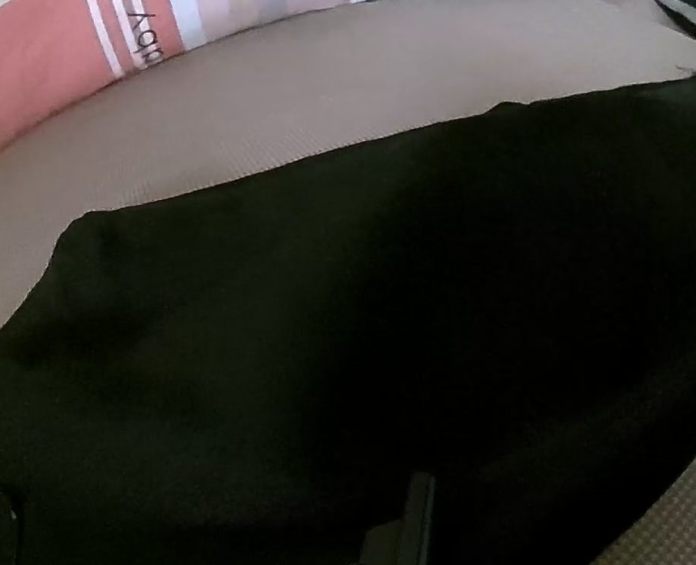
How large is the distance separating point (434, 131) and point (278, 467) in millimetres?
184

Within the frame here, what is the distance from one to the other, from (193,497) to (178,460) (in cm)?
1.4

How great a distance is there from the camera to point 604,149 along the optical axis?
0.223m

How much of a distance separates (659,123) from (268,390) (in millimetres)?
281

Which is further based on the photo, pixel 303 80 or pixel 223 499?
pixel 303 80

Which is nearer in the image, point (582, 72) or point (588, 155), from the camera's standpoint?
point (588, 155)

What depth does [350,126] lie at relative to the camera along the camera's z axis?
0.891ft

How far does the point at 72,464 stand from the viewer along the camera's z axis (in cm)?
13.8

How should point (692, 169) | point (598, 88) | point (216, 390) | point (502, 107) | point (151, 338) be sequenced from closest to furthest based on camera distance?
point (216, 390) < point (151, 338) < point (692, 169) < point (502, 107) < point (598, 88)

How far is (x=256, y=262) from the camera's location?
18.5cm

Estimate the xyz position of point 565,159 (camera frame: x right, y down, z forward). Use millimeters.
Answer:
(107, -67, 215)

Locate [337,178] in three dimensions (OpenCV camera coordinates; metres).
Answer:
(-0.006, -0.049, 0.215)

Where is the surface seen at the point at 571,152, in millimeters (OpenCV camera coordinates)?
(113, -73, 220)

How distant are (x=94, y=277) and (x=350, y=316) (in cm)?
11.5

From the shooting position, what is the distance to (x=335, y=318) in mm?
158

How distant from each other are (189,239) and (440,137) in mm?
132

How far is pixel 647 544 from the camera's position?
0.098 m

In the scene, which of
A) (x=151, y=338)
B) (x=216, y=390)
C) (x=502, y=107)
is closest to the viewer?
(x=216, y=390)

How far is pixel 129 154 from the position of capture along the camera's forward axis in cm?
29.5

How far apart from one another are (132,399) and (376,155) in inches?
6.04

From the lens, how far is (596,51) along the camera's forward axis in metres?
0.362

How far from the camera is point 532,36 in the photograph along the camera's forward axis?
1.258 feet

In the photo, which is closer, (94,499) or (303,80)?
(94,499)
